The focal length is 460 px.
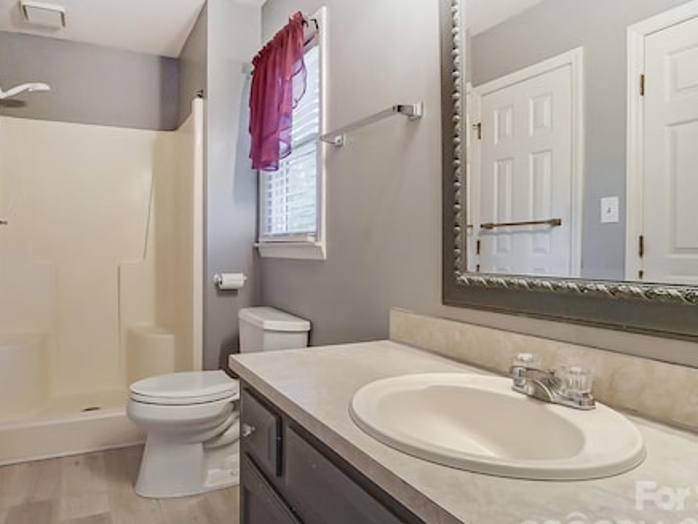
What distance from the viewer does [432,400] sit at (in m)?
0.99

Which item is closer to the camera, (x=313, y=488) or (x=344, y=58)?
(x=313, y=488)

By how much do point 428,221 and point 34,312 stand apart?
252cm

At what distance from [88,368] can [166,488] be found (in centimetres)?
126

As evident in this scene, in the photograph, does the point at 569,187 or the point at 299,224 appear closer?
the point at 569,187

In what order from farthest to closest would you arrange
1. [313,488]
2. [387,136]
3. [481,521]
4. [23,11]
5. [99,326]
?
1. [99,326]
2. [23,11]
3. [387,136]
4. [313,488]
5. [481,521]

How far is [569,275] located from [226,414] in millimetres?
1531

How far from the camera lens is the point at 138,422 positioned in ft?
6.04

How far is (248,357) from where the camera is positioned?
1.17 meters

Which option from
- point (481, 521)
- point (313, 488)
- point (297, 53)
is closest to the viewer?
point (481, 521)

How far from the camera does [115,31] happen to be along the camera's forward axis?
262 centimetres

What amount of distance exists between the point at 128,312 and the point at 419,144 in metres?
2.35

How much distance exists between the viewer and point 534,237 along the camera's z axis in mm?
1080

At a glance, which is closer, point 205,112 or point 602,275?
point 602,275

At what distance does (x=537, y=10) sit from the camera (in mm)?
1062

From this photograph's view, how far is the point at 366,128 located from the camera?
1594 millimetres

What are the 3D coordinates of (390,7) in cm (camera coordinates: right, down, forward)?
(13, -81, 146)

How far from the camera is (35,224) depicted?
2635mm

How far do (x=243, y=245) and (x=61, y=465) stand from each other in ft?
4.52

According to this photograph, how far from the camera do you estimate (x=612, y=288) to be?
92 centimetres

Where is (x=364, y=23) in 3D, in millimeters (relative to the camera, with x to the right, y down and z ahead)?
(49, -827, 1580)

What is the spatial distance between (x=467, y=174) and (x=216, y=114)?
160cm

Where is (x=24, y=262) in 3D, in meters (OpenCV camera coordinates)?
(-1.97, 0.01, 2.59)
